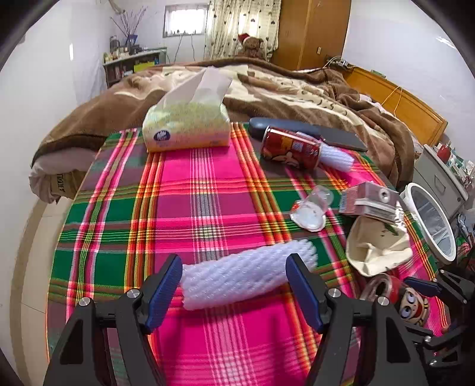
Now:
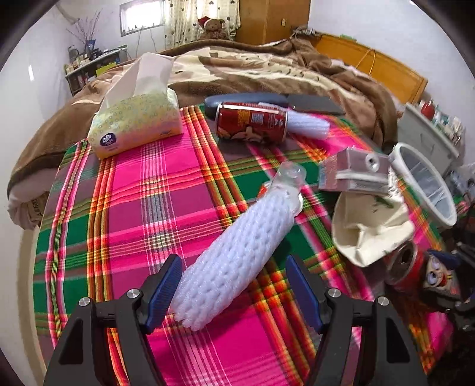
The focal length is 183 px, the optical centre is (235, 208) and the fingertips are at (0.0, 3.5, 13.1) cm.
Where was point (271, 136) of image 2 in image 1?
[306, 163]
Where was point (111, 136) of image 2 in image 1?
[166, 134]
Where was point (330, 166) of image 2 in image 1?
[351, 194]
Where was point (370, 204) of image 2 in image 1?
[379, 229]
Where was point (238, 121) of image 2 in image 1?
[281, 146]
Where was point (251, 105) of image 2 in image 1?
[292, 133]
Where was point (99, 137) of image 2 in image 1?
[154, 131]
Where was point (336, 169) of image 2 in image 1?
[356, 197]
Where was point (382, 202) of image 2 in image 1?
[389, 229]
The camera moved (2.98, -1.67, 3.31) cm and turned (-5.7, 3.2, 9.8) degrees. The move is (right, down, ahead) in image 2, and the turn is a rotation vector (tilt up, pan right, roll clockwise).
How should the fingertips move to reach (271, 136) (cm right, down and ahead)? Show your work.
Same point in image 1: (306, 163)
Lens distortion: too large to triangulate
Depth by eye ≈ 20.2 cm
Right of the camera ≈ 4.3 cm
Down from the camera ≈ -8.5 cm
Offset = (right, down, depth) − fingertips = (4.3, -8.5, 20.2) − (0.0, 3.5, 13.1) = (4.3, -12.0, 7.1) cm
Between the fingers? no
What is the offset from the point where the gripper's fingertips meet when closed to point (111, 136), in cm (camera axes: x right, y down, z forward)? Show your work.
Same point in image 1: (166, 134)
Lens distortion: too large to triangulate
Depth by eye ≈ 18.3 cm
Right of the camera ≈ -16.0 cm
Down from the camera ≈ -9.3 cm
Offset = (right, down, depth) − fingertips = (-16.0, -9.3, 18.3) − (0.0, 3.5, 13.1) = (-16.0, -12.8, 5.2) cm
Between the fingers? no
